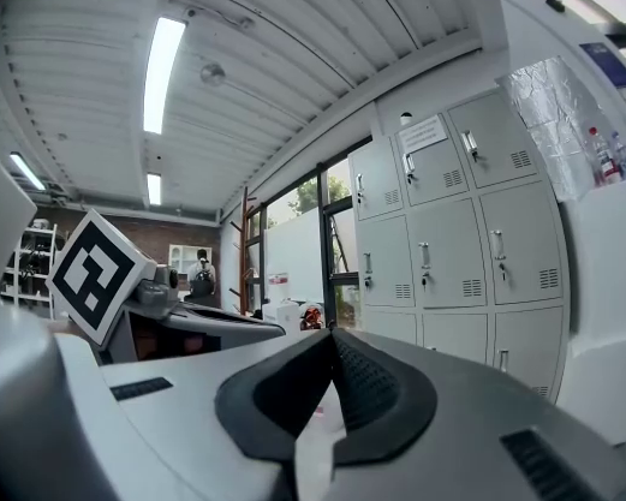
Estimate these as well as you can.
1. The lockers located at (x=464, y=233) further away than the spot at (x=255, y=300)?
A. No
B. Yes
A.
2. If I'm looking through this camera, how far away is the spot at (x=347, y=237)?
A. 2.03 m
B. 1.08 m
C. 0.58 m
A.
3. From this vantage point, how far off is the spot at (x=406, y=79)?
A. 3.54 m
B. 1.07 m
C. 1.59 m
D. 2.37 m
B.
